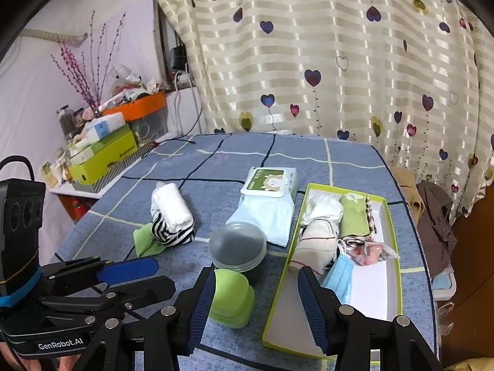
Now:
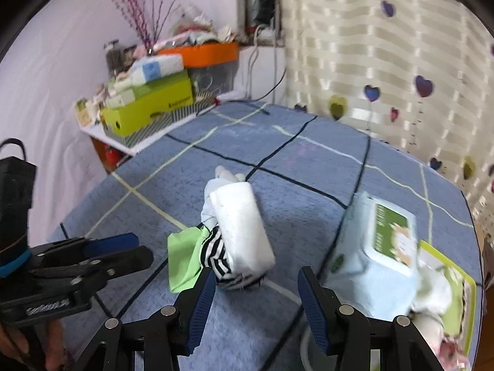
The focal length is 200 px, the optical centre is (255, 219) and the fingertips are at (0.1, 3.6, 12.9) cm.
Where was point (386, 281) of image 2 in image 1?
[263, 205]
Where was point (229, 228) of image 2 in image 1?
[165, 209]
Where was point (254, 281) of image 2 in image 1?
[185, 237]
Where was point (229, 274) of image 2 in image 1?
[170, 236]
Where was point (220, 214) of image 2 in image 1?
[160, 204]
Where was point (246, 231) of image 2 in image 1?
[175, 207]
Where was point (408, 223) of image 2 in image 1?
[283, 172]
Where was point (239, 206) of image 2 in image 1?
[169, 195]
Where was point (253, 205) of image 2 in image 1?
[177, 193]
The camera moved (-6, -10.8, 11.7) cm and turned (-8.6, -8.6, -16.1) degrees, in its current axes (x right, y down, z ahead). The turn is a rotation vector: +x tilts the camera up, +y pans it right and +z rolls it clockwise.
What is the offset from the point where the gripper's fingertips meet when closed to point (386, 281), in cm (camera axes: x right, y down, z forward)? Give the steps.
Same point in image 1: (263, 205)
Lens distortion: too large to triangulate
Estimated depth ~ 14.6 cm
Right of the camera ~ 11.9 cm
Down from the camera ~ 5.6 cm
Offset = (right, down, depth) - fingertips = (11.9, 5.6, 14.6) - (0.1, 3.6, 12.9) = (11.8, 2.0, 1.7) cm
If I closed now, would that point be between the fingertips? no
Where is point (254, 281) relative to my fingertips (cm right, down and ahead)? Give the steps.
Same point in image 1: (185, 237)
Lens distortion: small
With the camera's turn undone = (185, 237) rotated by (8.6, 8.6, 16.1) degrees = (219, 192)
Disparity in y = 192 - 281 = -89 px
Pixels from centre = 192 - 219 = -27 px
Depth = (focal length * move down - pixels from centre * move ahead) / disparity = (200 * (-10.8) - (-27) * 11.7) / (-89) = (-2160 - (-315.9)) / (-89) = -1844.1 / (-89) = 20.7 cm
Right of the camera ~ -0.1 cm
Down from the camera ~ 6.6 cm
Offset = (right, down, depth) - fingertips = (-0.1, 6.6, 20.7) - (0.1, 3.6, 12.9) = (-0.2, 3.0, 7.8) cm
If I closed now, would that point be between the fingertips? no
